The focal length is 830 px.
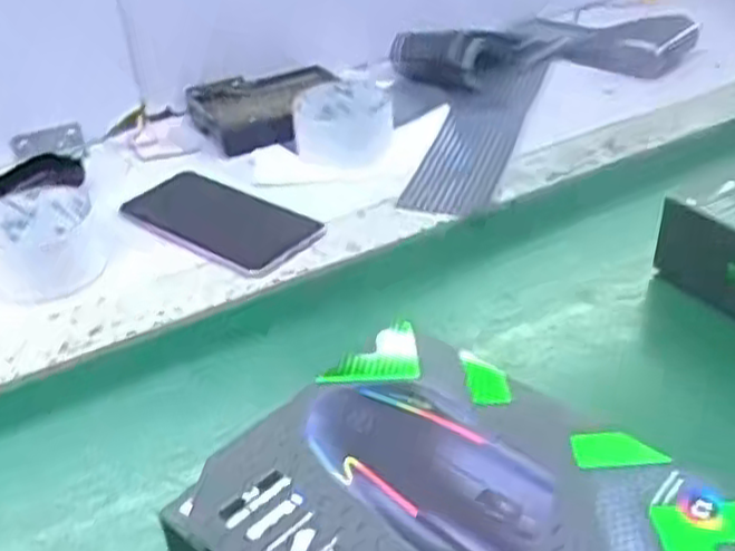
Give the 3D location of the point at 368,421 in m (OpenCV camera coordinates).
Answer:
(0.000, 0.064, 0.365)

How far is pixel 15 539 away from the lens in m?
0.389

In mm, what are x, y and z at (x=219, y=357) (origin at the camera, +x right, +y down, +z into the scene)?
(-87, 48, 482)

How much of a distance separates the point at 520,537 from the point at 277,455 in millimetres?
104

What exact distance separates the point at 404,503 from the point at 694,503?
114 mm

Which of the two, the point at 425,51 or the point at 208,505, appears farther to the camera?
the point at 425,51

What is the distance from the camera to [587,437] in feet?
1.165

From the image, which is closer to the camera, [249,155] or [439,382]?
[439,382]

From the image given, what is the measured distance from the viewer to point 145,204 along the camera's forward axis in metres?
0.635

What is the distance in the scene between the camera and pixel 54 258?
1.848 ft

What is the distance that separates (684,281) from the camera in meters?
0.508

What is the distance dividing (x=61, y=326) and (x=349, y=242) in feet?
0.649

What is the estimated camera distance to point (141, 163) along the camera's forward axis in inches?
27.03

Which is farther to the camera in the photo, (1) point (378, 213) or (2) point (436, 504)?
(1) point (378, 213)

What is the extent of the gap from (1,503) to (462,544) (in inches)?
9.31

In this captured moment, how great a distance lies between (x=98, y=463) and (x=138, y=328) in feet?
0.406

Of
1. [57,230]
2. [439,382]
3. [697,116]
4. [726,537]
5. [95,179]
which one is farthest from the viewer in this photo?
[697,116]

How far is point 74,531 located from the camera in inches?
15.35

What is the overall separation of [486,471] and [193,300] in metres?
0.256

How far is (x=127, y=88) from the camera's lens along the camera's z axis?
27.81 inches

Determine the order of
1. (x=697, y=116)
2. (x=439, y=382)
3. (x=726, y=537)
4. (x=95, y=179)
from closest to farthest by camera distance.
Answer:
(x=726, y=537)
(x=439, y=382)
(x=95, y=179)
(x=697, y=116)

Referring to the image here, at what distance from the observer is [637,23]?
0.730 meters

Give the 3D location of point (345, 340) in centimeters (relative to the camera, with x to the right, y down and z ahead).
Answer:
(-1.4, 4.1, 52.0)
